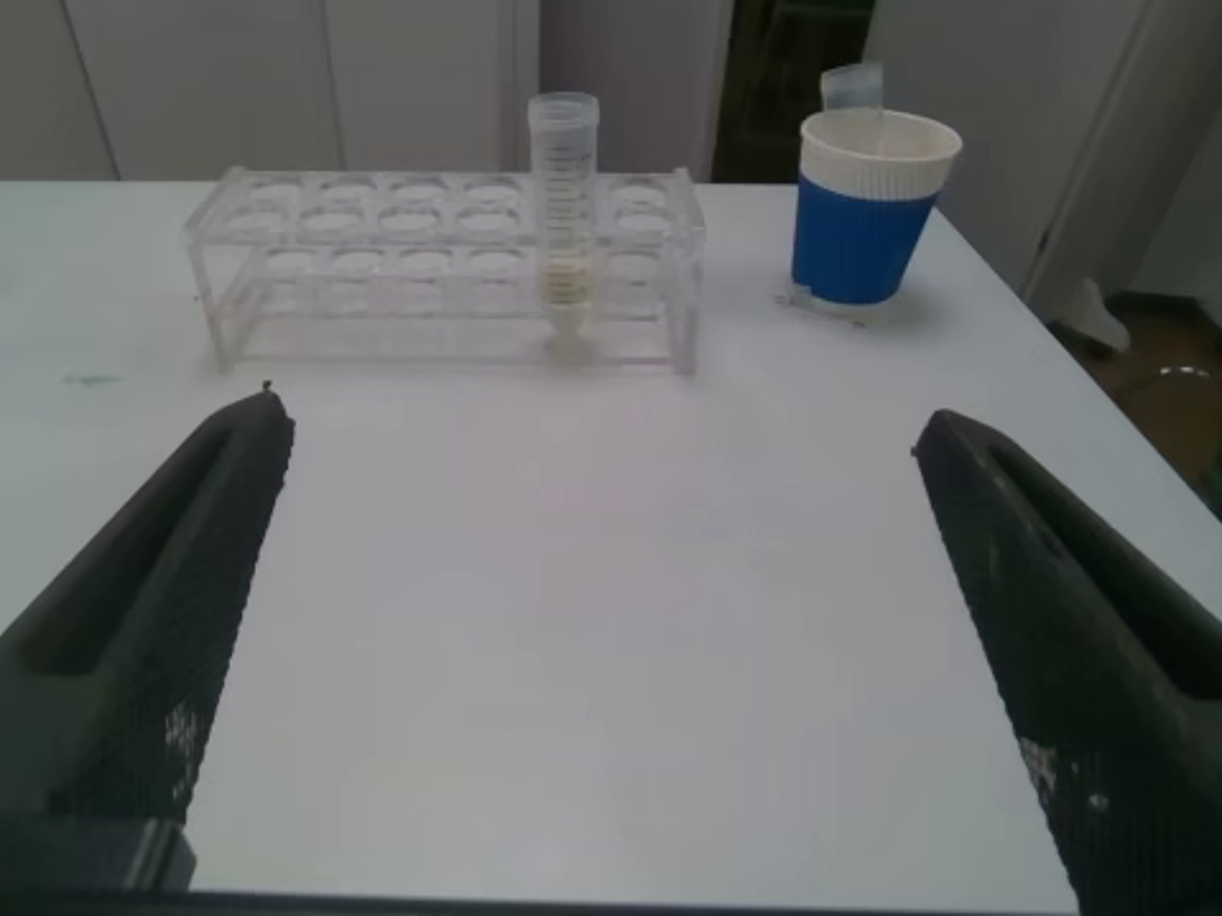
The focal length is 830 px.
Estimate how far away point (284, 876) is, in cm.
22.9
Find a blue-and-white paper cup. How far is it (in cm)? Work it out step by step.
Position in the image: (866, 215)
Edges: (867, 315), (883, 109)
Apparent size = √((883 - 867)² + (315 - 109)²) = 207 px
Actual size ≈ 10.7 cm
Depth = focal length × actual size / apparent size = 830 × 10.7 / 207 = 42.9 cm
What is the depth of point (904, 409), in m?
0.389
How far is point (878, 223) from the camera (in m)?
0.416
